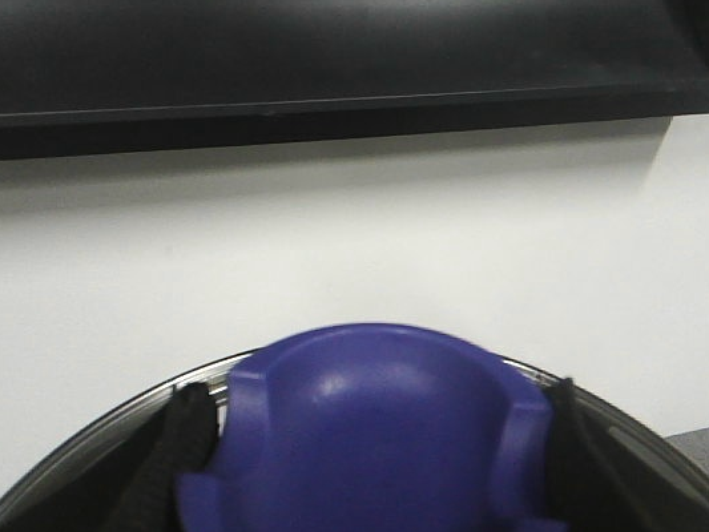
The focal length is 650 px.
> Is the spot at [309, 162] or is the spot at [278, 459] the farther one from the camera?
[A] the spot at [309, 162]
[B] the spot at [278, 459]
[A] the spot at [309, 162]
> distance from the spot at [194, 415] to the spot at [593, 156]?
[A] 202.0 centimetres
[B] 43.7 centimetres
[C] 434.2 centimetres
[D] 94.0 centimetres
[B] 43.7 centimetres
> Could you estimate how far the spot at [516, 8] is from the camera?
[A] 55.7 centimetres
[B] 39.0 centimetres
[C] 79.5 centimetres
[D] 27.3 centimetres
[B] 39.0 centimetres
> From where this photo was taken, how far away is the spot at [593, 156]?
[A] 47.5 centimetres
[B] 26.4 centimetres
[A] 47.5 centimetres
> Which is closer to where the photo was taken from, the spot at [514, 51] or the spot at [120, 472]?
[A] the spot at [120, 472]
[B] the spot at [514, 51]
[A] the spot at [120, 472]
